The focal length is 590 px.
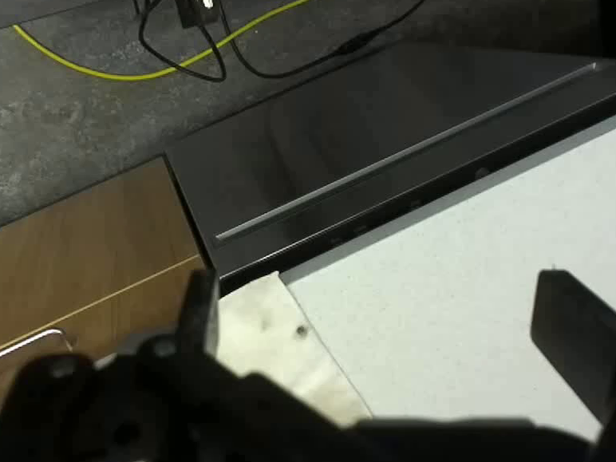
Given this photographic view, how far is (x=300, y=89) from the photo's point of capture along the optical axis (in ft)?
4.289

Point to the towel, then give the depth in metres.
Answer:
[277, 339], 0.592 metres

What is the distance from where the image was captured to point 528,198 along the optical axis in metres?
0.640

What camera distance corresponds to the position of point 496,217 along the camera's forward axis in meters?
0.633

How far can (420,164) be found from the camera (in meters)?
0.716

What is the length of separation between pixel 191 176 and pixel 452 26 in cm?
86.1

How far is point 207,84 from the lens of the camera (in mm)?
1362

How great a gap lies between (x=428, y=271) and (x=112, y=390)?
542 mm

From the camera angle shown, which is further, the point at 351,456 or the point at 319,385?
the point at 319,385

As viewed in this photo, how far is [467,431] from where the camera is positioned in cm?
9.9

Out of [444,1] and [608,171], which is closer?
[608,171]

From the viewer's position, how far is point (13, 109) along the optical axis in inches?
49.36

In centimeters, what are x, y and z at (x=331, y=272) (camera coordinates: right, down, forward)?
(2.3, 4.1, 59.4)

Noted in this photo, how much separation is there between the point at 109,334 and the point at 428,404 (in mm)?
370

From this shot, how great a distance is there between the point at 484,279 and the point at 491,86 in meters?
0.364

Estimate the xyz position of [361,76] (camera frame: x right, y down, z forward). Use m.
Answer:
(0.111, -0.324, 1.225)

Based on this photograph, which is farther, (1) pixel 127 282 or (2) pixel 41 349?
(1) pixel 127 282

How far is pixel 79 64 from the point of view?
1263mm
